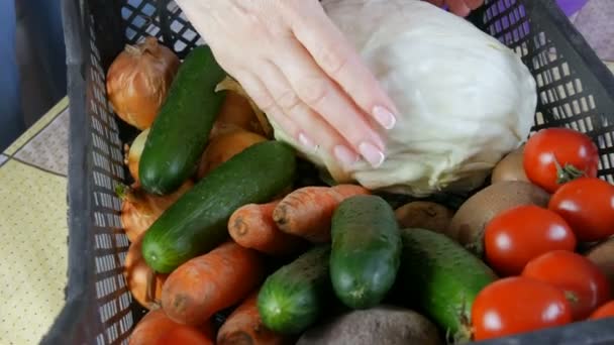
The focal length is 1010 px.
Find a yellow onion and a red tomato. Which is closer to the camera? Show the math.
Yellow onion: pixel (140, 81), depth ≈ 88.0 cm
Red tomato: pixel (517, 308), depth ≈ 56.9 cm
Compare the depths: 56.9 < 88.0
Closer: red tomato
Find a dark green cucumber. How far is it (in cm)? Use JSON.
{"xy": [217, 204], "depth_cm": 75.1}
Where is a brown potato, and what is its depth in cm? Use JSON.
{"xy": [490, 209], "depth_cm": 72.2}
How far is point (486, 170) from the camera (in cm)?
80.5
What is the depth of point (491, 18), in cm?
92.2
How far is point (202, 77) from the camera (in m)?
0.848
